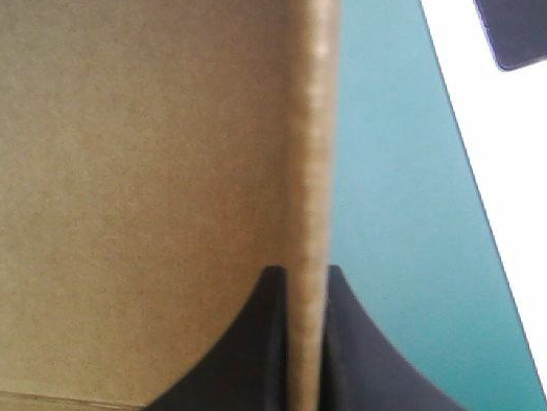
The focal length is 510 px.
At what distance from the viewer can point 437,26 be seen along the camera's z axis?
343 mm

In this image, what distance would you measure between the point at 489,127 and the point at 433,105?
45mm

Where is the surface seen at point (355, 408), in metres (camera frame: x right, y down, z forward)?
(0.011, 0.026, 0.069)

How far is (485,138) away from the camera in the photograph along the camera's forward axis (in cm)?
34.7

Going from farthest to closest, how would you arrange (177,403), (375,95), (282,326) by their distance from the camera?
(375,95) > (282,326) > (177,403)

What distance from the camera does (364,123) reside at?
1.092 feet

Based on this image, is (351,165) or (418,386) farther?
(351,165)

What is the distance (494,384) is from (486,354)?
0.063ft

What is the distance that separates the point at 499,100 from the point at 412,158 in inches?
3.07

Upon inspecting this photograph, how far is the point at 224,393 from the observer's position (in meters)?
0.073

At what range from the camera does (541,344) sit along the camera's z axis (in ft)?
1.132

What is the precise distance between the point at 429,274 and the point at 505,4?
0.194m

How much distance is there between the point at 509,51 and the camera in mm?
346

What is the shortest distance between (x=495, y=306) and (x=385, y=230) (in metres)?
0.087

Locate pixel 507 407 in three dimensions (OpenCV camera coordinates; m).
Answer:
(0.150, 0.128, 0.336)

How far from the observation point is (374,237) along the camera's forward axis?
0.334 m

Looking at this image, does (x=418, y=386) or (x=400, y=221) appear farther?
(x=400, y=221)

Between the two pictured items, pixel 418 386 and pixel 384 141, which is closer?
pixel 418 386

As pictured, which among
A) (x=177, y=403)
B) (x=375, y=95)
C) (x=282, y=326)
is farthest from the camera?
(x=375, y=95)

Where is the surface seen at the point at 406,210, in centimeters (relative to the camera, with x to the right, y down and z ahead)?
(8.7, 0.3, 33.5)

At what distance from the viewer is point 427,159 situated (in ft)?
1.101

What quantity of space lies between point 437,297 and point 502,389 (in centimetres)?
7.1

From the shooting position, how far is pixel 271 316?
0.313ft
